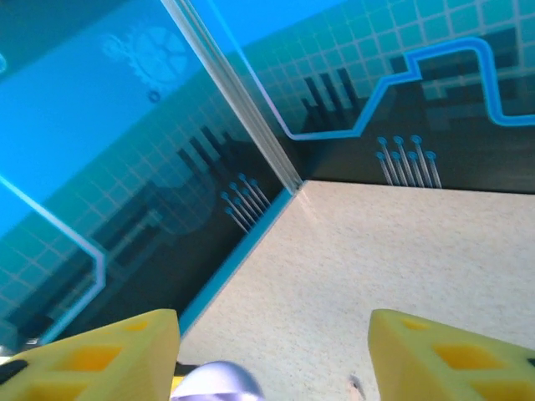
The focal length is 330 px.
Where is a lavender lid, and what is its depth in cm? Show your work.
Pixel: (219, 380)
Edge pixels: (181, 380), (256, 380)
Apparent size = 256 - 181 = 75 px
Real size ≈ 3.5 cm
Distance from the camera = focal length · real size / apparent size = 330 · 3.5 / 75 = 15.4 cm
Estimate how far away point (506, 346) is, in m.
0.07
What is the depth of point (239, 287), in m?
0.78
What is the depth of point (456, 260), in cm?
54.5
